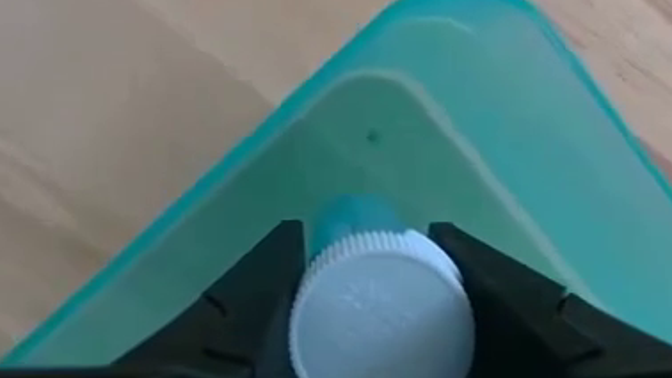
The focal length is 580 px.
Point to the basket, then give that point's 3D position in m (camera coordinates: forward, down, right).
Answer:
[576, 162], at (0.166, -0.008, 0.069)

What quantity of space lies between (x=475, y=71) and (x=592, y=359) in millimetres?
111

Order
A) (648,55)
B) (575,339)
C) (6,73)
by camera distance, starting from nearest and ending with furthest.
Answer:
(575,339), (6,73), (648,55)

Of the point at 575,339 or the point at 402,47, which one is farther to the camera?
the point at 402,47

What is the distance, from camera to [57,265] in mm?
151

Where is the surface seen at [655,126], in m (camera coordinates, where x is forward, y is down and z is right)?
(0.168, -0.018, 0.093)

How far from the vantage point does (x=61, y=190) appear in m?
0.148

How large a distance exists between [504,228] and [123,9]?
0.393 feet

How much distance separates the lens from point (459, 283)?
0.082 metres

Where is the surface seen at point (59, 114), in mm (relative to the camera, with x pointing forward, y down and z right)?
(145, -19, -72)

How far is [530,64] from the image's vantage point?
160mm

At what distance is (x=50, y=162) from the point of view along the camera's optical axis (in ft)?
0.482

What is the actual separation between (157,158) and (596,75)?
0.124 meters

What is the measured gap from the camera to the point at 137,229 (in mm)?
152

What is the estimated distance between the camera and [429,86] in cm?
15.7

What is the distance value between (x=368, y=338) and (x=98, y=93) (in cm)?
10.3

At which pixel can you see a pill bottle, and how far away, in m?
(383, 325), 0.081 m

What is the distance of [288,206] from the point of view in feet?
0.515

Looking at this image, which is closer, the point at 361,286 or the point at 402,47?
the point at 361,286
